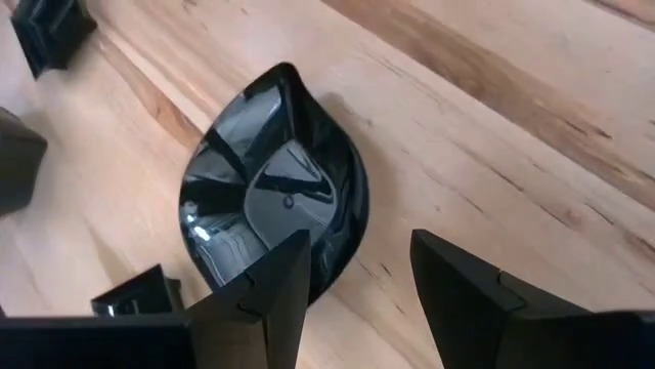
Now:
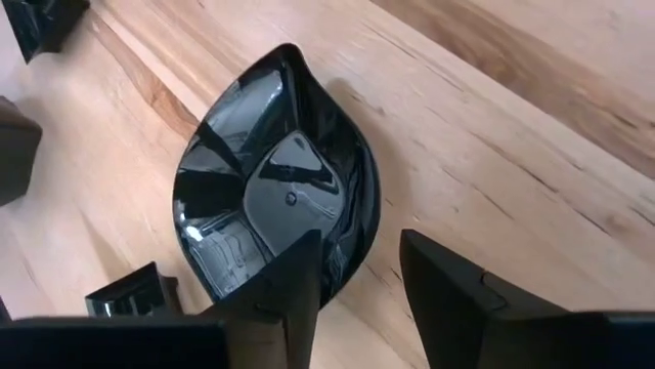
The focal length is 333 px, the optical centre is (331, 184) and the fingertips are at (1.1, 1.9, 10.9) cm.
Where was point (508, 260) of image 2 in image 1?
[484, 253]
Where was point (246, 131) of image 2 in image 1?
[250, 139]
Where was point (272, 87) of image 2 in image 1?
[272, 101]
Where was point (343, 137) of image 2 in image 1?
[337, 146]
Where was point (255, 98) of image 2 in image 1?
[258, 110]
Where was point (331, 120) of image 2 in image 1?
[324, 130]
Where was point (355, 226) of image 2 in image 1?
[346, 225]
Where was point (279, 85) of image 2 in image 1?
[279, 99]
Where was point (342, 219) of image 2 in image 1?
[335, 220]
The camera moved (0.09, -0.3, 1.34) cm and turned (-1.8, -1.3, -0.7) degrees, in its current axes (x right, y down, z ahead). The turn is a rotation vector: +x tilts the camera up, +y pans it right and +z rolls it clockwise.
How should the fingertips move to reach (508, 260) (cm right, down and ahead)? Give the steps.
Match in image 1: (484, 253)
Lens distortion: small
Without the rotation = (484, 253) rotated by (1.8, 1.3, 0.7) degrees = (491, 245)
Disparity in x = 491 - 508 = -17 px
Pixels from centre = 491 - 331 = 160 px
Depth = (focal length * move right - pixels from centre * move ahead) / disparity = (333 * 0.09 - 160 * 1.34) / (-17) = (29.97 - 214.4) / (-17) = -184.43 / (-17) = 10.8 cm
Right of the camera = (x - centre x) * depth / focal length = (508 - 331) * 10.8 / 333 = 5.7 cm
Down from the camera = (y - centre y) * depth / focal length = (260 - 184) * 10.8 / 333 = 2.5 cm
Offset = (right, down, depth) - fingertips = (5.7, 2.5, 10.8) - (1.1, 1.9, 10.9) = (4.6, 0.6, -0.1) cm
Would the fingertips close on that exact spot? maybe
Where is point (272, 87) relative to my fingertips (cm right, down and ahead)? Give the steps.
Match in image 1: (272, 101)
Lens distortion: small
Without the rotation = (272, 101) rotated by (1.8, 1.3, 0.7) degrees = (280, 89)
Disparity in x = 280 - 272 = 8 px, too small to triangulate
Estimated depth: about 11.9 cm
Right of the camera = (x - centre x) * depth / focal length = (272 - 331) * 11.9 / 333 = -2.1 cm
Down from the camera = (y - centre y) * depth / focal length = (87 - 184) * 11.9 / 333 = -3.5 cm
Offset = (right, down, depth) - fingertips = (-2.1, -3.5, 11.9) - (1.1, 1.9, 10.9) = (-3.2, -5.4, 1.0) cm
Would the fingertips close on that exact spot? no
